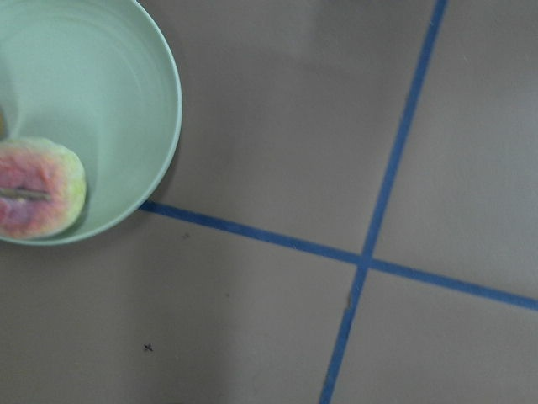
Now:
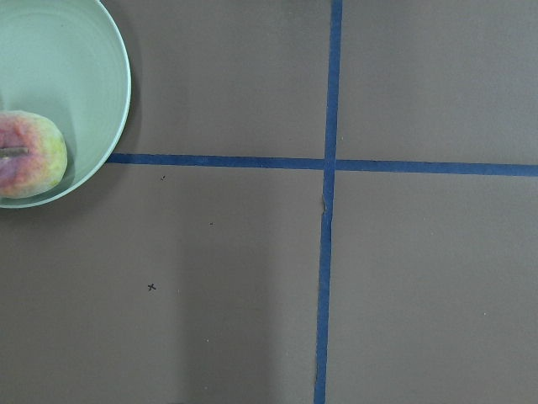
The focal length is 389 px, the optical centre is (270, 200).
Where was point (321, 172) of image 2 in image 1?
[354, 266]
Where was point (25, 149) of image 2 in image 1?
[47, 196]
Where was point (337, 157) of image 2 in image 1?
[374, 256]
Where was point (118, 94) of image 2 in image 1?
[158, 139]
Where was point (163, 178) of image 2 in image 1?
[186, 236]
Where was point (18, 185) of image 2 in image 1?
[28, 231]
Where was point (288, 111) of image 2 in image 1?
[334, 197]
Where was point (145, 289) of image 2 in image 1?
[140, 349]
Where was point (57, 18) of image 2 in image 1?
[102, 31]
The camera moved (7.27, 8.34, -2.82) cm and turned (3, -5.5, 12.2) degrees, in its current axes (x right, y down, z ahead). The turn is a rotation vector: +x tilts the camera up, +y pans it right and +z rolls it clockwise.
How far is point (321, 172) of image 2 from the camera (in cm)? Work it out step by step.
In image 1: (354, 266)
Lens distortion: small
Corrected for the turn = (354, 266) rotated by (-3, 5.5, -12.2) degrees = (410, 265)
Disparity in y = 265 - 172 = 93 px
Pixels from centre = 265 - 200 = 65 px
Depth = (focal length * move down - pixels from centre * move ahead) / disparity = (389 * 8.34 - 65 * (-2.82)) / 93 = (3244.26 - (-183.3)) / 93 = 3427.56 / 93 = 36.9 cm
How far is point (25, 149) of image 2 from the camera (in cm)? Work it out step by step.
In image 1: (47, 196)
Lens distortion: small
Corrected for the turn = (47, 196) rotated by (-3, 5.5, -12.2) degrees = (99, 257)
Disparity in y = 257 - 149 = 108 px
Pixels from centre = 257 - 200 = 57 px
Depth = (focal length * move down - pixels from centre * move ahead) / disparity = (389 * 8.34 - 57 * (-2.82)) / 108 = (3244.26 - (-160.74)) / 108 = 3405 / 108 = 31.5 cm
